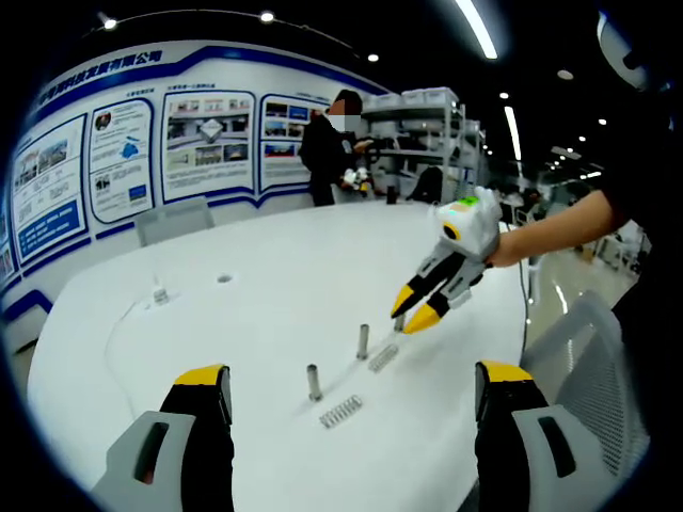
Measured from the camera, the point at (381, 84) is 2864 mm away.
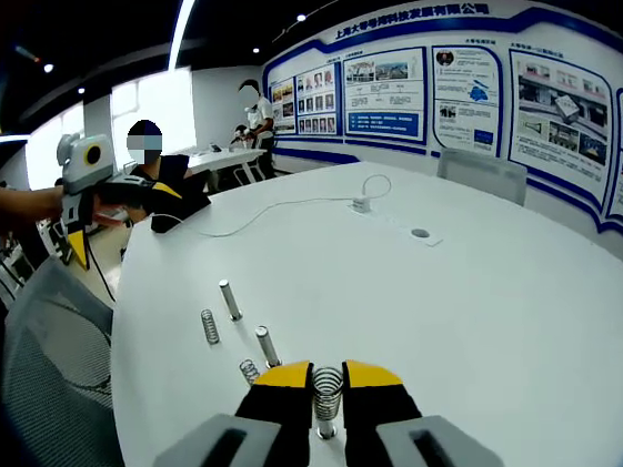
Measured from the camera, the point at (393, 69) is 1908 mm away.
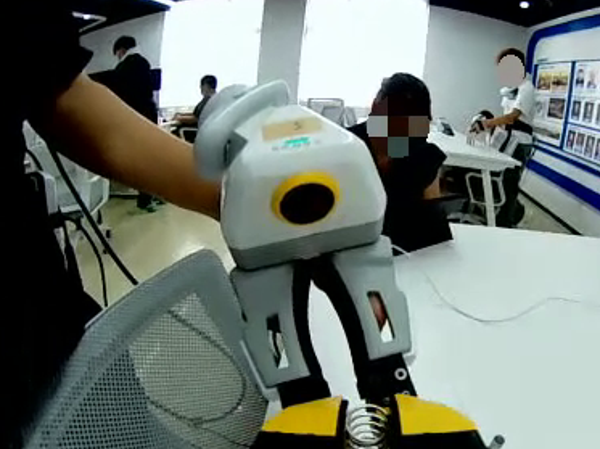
Measured from the camera, the point at (145, 248) is 2414 mm away.
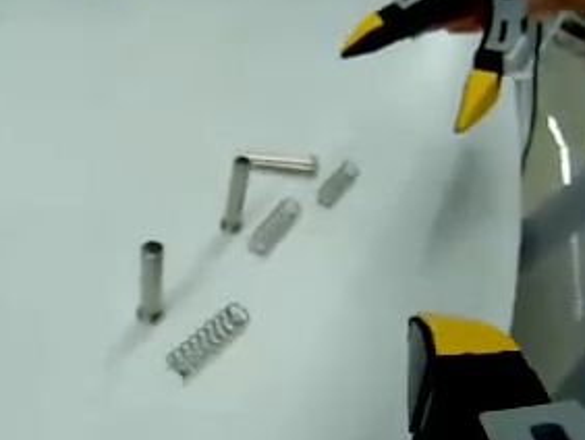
Measured from the camera, the point at (54, 428) is 181 mm away.
